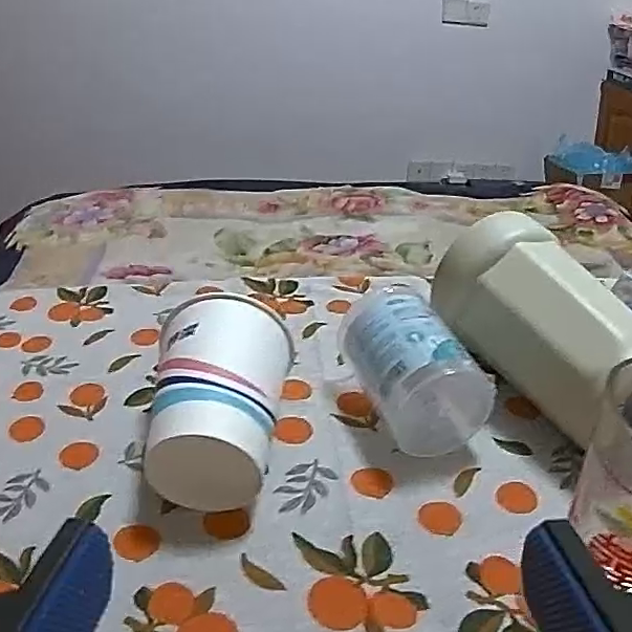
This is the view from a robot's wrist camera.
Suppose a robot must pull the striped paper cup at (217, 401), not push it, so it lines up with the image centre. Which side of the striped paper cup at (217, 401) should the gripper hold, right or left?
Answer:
right
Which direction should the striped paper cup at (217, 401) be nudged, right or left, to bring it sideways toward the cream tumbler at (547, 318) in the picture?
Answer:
right
